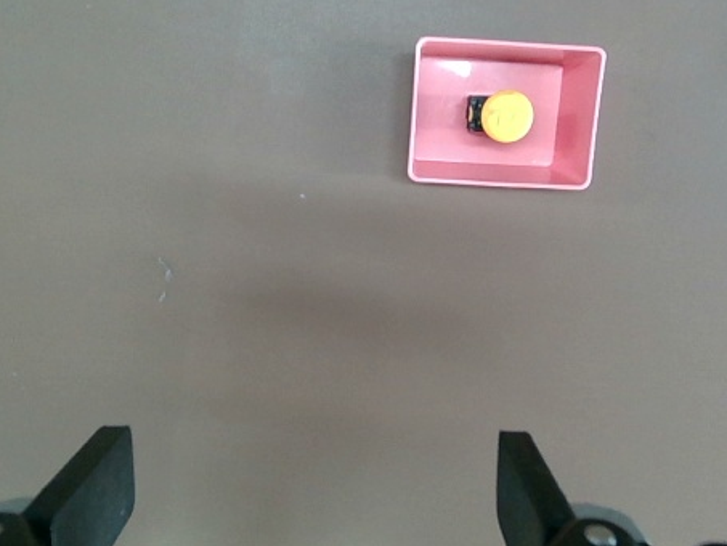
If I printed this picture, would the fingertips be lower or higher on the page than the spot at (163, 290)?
lower
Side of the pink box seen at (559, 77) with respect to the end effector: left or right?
right
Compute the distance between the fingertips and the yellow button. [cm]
35.0 centimeters
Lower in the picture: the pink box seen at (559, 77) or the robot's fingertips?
the robot's fingertips
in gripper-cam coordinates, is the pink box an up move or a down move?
up
